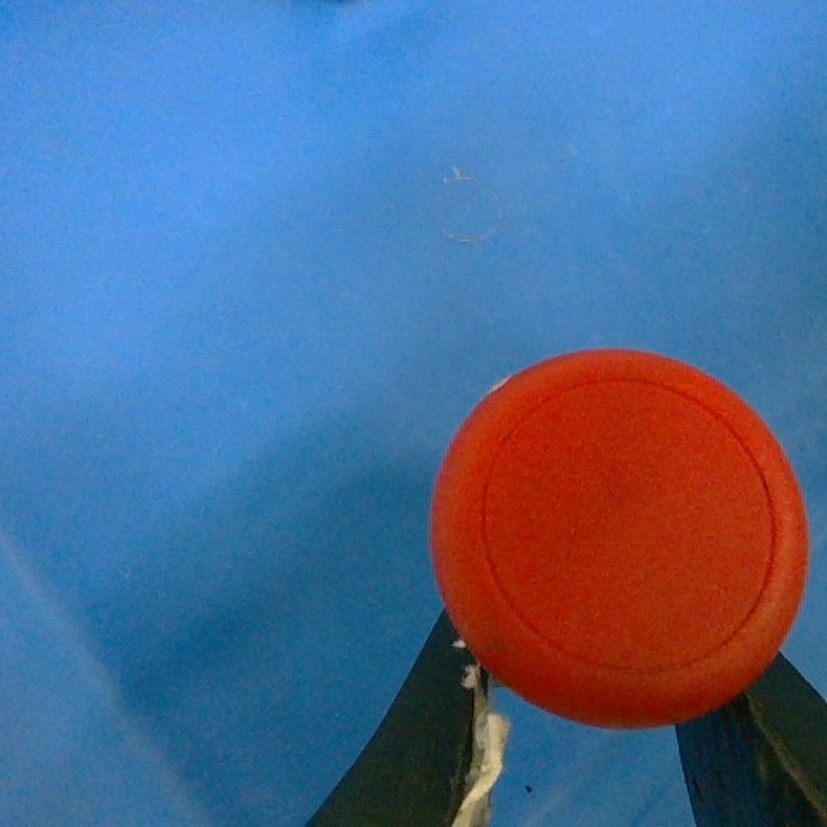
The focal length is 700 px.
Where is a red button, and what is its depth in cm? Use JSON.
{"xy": [622, 524], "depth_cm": 7.0}
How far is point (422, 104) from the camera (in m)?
0.16
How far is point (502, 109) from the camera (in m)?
0.17
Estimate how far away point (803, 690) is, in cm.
7.2
